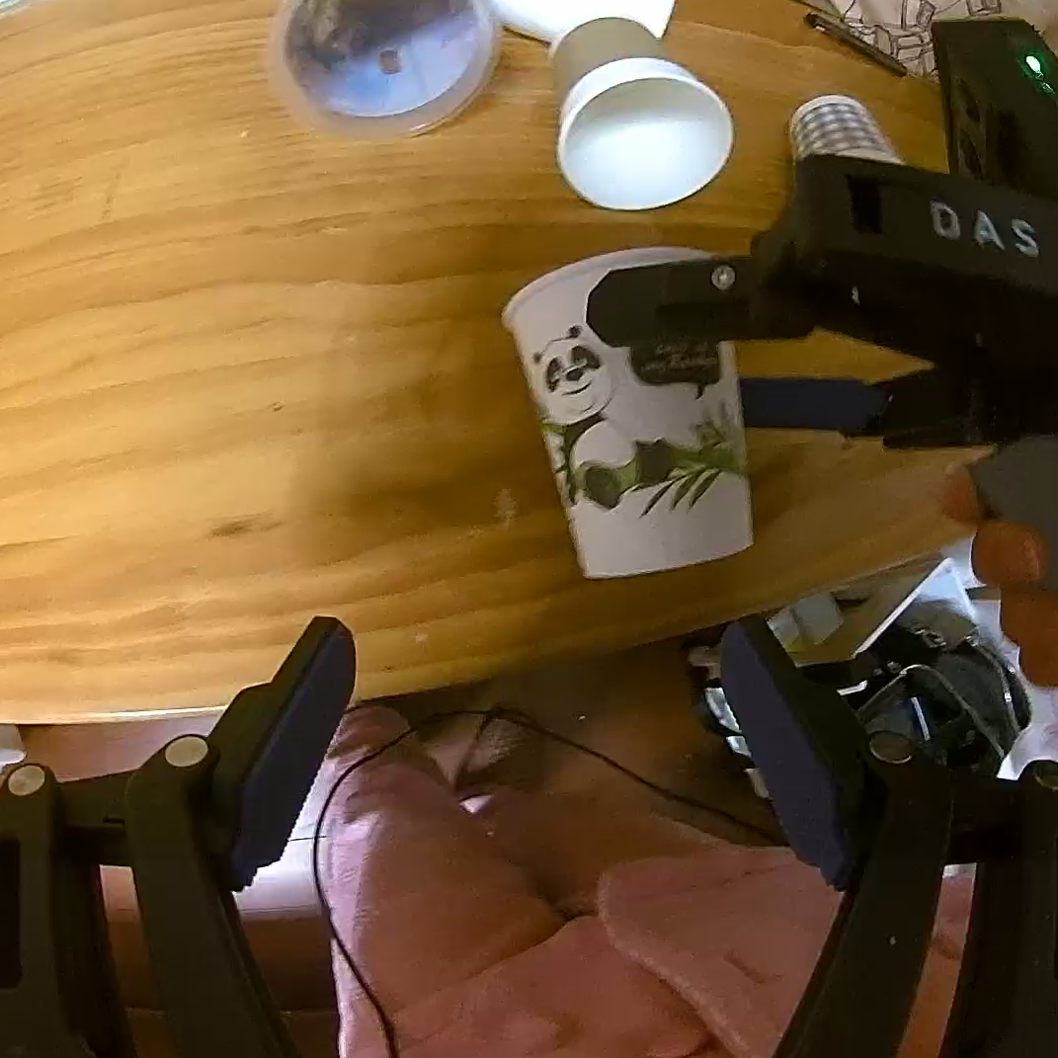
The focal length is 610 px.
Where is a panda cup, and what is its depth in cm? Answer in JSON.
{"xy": [641, 431], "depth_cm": 16.0}
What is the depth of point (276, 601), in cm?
17.5
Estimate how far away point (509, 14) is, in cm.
24.4
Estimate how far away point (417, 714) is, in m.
0.86
